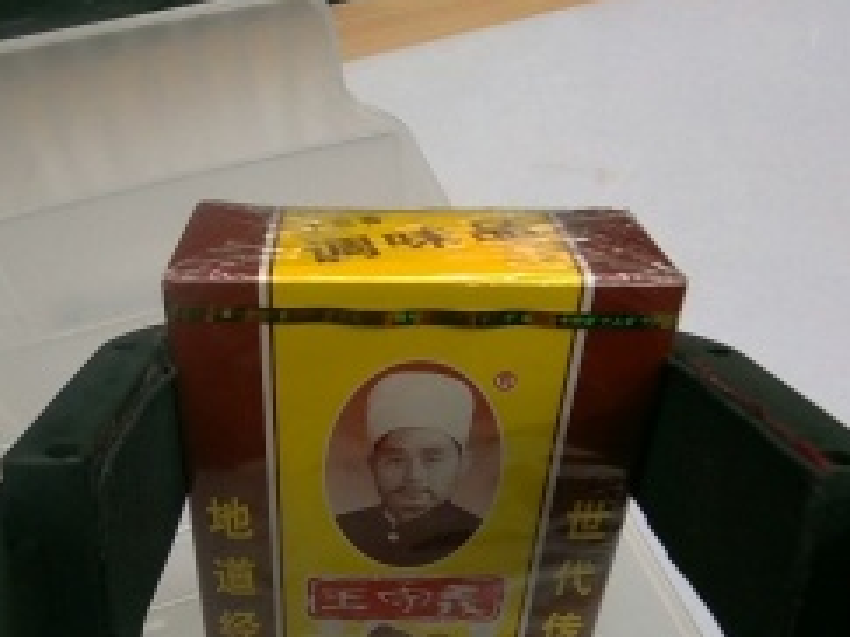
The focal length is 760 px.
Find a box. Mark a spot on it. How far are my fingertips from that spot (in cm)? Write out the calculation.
Where the fingertips would meet: pixel (400, 386), depth ≈ 11.4 cm
Box: pixel (421, 348), depth ≈ 8.6 cm
Ahead = object depth − fingertip depth = 8.6 − 11.4 = -2.8 cm
Right of the fingertips ≈ 0.0 cm
Down from the fingertips ≈ -0.6 cm
Distance = √(ahead² + right² + down²) = √((-2.8)² + 0.0² + (-0.6)²) = 2.9 cm
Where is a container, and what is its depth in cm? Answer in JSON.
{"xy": [75, 131], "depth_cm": 23.5}
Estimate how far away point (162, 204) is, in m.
0.22
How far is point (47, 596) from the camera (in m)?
0.07
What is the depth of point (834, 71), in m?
0.34
